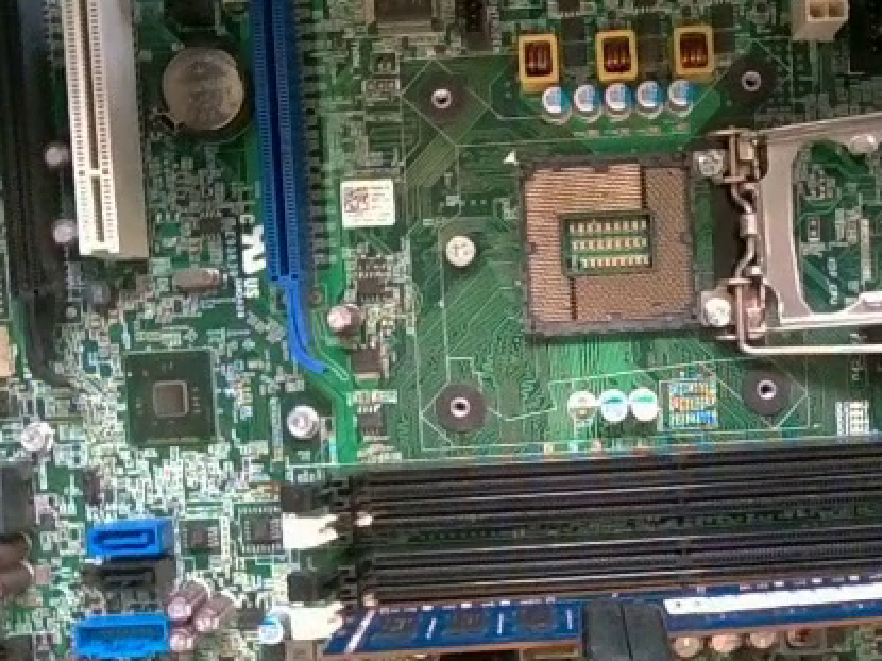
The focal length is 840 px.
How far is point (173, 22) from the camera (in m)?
0.201
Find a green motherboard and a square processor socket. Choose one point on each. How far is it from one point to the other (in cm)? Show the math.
Green motherboard: pixel (436, 341), depth ≈ 20.6 cm
Square processor socket: pixel (604, 243), depth ≈ 20.4 cm
Difference across the image ≈ 4.7 cm
Depth difference = 20.6 − 20.4 = 0.2 cm
Total distance = √(difference across the image² + depth difference²) = √(4.7² + 0.2²) = 4.7 cm
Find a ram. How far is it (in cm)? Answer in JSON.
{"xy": [732, 606], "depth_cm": 18.1}
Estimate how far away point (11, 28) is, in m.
0.196
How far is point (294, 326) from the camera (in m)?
0.192
